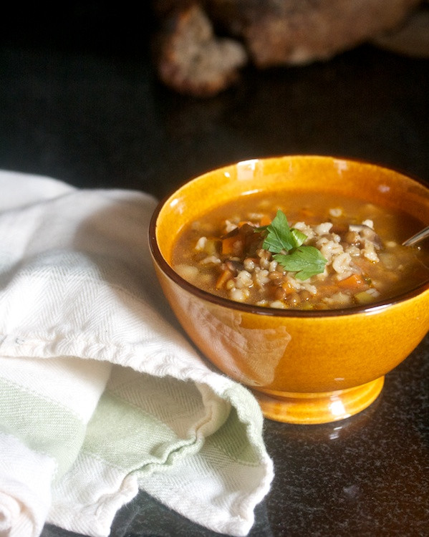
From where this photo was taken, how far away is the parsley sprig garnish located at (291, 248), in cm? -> Close to 59.8cm.
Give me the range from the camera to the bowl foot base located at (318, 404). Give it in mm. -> The camera is 605mm from the bowl foot base located at (318, 404).
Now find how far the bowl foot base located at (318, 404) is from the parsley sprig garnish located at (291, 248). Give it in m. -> Looks like 0.083m.
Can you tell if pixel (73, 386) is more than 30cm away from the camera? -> Yes
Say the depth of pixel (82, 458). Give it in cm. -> 58.2cm, roughly.
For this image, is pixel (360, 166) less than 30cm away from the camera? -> No
